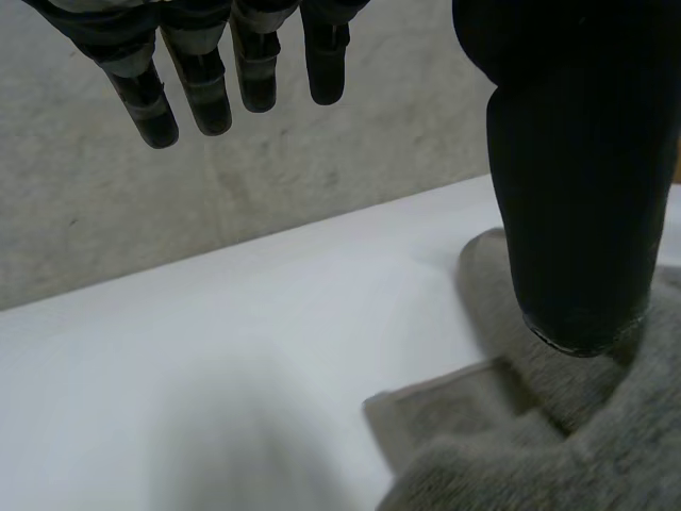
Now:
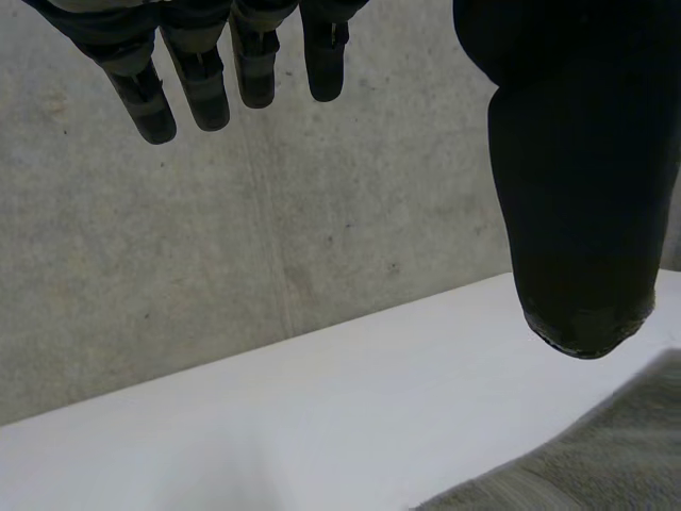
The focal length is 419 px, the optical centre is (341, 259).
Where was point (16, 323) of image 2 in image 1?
out of view
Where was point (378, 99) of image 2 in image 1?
out of view
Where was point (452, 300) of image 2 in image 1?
[390, 209]
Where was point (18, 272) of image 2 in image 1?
out of view
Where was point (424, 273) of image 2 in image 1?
[363, 183]
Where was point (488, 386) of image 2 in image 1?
[407, 272]
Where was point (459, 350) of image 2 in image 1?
[387, 247]
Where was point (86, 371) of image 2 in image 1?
[12, 277]
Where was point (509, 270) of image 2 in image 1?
[449, 183]
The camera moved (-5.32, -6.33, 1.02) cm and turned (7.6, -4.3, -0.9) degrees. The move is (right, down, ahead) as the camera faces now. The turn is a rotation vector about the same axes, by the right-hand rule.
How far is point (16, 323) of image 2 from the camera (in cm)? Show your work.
Match in image 1: out of view, so can't triangulate
Depth ≈ 56.6 cm
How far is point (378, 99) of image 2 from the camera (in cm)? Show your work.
Match in image 1: out of view, so can't triangulate
Depth ≈ 71.1 cm
